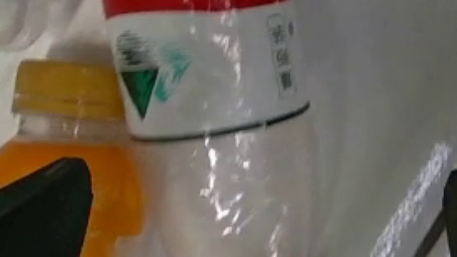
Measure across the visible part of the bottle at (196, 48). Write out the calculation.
Real size ≈ 5.8 cm
Edges: (117, 65), (295, 28)
Apparent size = √((295 - 117)² + (65 - 28)²) = 182 px
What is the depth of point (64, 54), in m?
0.255
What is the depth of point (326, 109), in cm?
26.5
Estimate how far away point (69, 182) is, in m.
0.138
